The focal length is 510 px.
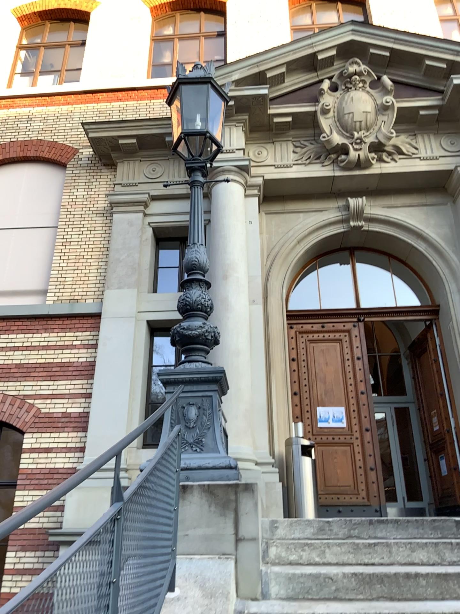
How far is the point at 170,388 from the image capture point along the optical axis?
353cm

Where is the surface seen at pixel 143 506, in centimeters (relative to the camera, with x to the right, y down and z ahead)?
(-36, 87, 216)

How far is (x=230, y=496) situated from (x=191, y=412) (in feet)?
2.08

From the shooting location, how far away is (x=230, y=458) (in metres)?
3.20

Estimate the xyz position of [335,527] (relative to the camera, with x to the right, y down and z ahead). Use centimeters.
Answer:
(71, 150, 338)

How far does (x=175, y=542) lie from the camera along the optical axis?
242 centimetres

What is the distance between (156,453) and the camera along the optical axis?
7.80ft

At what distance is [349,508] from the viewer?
11.6ft

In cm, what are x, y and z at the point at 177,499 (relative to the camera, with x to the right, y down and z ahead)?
(-30, 116, 298)

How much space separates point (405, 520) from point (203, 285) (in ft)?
7.07

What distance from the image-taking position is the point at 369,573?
107 inches

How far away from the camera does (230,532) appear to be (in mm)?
2854

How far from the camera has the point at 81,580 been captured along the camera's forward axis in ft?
4.81

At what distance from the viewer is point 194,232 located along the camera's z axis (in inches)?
166
